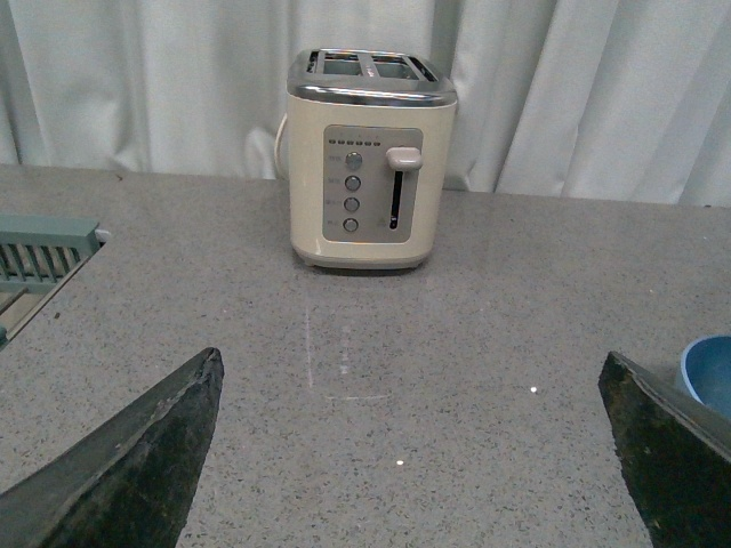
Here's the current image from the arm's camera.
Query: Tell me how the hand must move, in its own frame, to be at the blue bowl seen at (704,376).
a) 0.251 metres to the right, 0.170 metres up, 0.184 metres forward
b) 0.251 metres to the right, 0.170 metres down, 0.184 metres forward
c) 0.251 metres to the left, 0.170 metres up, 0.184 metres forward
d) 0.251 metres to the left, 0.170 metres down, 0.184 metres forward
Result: b) 0.251 metres to the right, 0.170 metres down, 0.184 metres forward
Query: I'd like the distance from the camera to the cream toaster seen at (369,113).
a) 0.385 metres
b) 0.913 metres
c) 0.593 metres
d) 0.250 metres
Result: a) 0.385 metres
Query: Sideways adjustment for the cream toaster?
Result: 0.006 metres to the left
